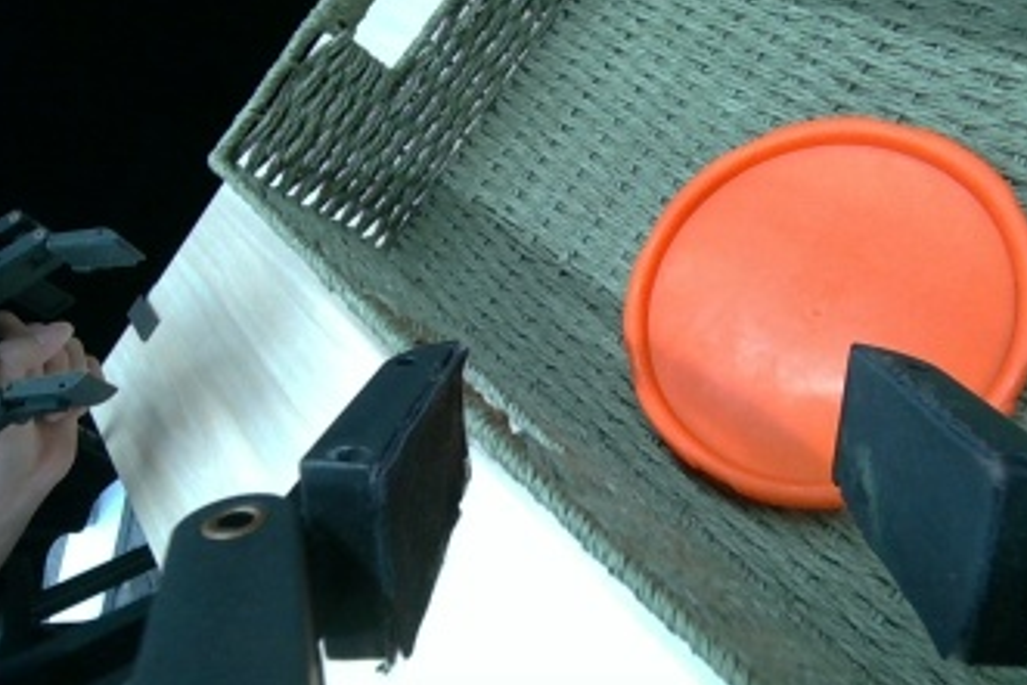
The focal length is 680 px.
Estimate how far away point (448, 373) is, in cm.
9.1
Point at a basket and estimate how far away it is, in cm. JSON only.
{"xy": [587, 79], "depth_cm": 36.7}
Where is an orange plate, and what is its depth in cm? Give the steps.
Location: (845, 237)
Edges: (644, 409), (1011, 202)
Size in the image = sqrt((1011 - 644)**2 + (409 - 202)**2) = 421 px
Actual size ~ 14.6 cm
Depth = focal length * actual size / size in the image = 680 * 14.6 / 421 = 23.6 cm
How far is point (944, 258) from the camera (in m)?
0.23
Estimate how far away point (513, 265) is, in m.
0.35
